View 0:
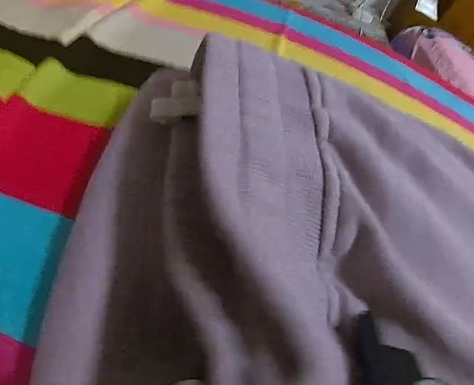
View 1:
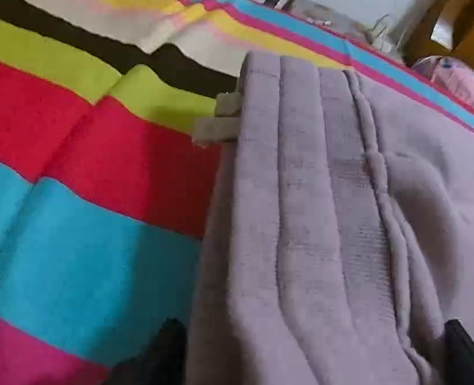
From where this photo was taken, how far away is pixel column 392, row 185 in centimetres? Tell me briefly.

Roughly 12.1 cm.

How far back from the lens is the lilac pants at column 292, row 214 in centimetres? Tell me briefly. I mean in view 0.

The camera is 12.3 cm from the lilac pants at column 292, row 214.

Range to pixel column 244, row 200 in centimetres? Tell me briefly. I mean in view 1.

Depth: 10.9 cm.

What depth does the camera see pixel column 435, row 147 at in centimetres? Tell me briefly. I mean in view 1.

Roughly 14.7 cm from the viewpoint.

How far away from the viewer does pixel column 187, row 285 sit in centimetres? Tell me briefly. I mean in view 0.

Depth: 10.6 cm.

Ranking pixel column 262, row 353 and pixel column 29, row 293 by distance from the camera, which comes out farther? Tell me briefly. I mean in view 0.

I'd go with pixel column 29, row 293.

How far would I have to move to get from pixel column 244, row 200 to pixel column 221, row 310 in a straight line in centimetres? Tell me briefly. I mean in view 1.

Close to 3.5 cm.

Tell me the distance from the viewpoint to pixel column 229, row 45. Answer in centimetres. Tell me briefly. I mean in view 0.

It's roughly 17.4 cm from the lens.

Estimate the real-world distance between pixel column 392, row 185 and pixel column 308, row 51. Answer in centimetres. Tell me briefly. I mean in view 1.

approx 27.3 cm

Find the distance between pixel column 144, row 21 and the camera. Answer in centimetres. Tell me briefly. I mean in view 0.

That's 30.6 cm.

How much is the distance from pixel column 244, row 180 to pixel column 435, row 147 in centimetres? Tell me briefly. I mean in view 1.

I'd say 9.6 cm.

